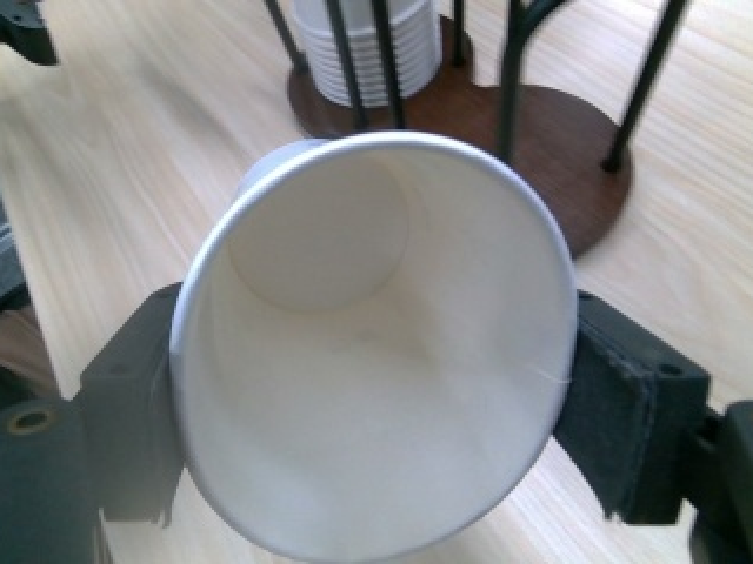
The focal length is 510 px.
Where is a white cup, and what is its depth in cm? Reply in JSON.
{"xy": [372, 339], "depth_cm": 13.8}
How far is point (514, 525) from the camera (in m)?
0.173
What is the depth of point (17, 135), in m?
0.369
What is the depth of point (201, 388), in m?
0.081
